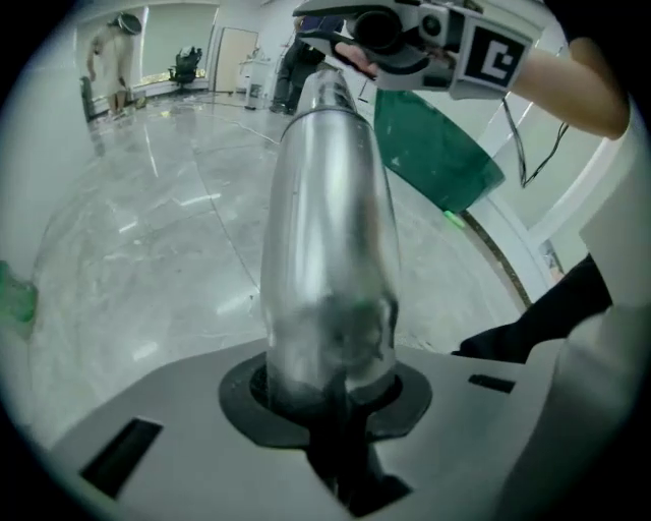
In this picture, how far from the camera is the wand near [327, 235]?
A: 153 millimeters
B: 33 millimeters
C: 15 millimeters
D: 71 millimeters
D

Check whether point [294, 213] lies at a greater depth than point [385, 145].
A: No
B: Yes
A

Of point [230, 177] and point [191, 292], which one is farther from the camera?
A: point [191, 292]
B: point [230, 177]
B

